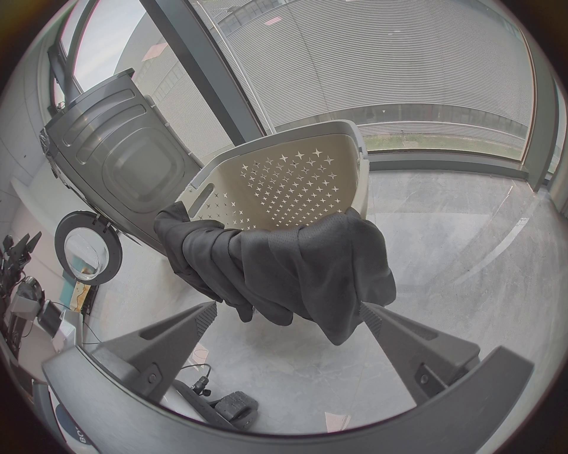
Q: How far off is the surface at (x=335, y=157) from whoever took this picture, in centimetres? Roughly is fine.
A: Maybe 30 cm.
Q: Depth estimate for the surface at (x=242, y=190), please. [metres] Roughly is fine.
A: Somewhere near 0.46 m.
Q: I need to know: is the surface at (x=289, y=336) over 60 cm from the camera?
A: No
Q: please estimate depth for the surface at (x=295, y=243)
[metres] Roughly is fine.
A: Approximately 0.11 m.
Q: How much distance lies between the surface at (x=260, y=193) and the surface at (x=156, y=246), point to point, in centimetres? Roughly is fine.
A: 43 cm
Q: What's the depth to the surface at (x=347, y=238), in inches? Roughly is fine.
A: Somewhere near 4 in.
